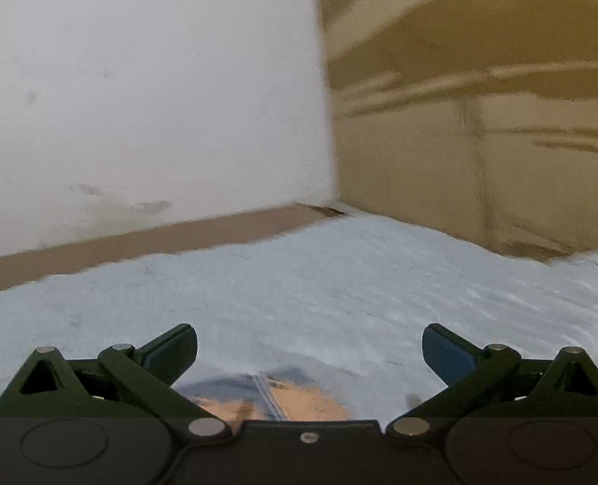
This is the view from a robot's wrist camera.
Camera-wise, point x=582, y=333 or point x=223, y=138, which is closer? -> Point x=582, y=333.
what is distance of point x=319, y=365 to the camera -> ~28.8 cm.
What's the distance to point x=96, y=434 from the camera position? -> ~4.7 cm.
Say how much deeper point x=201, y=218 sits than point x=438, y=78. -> ~74.1 cm.
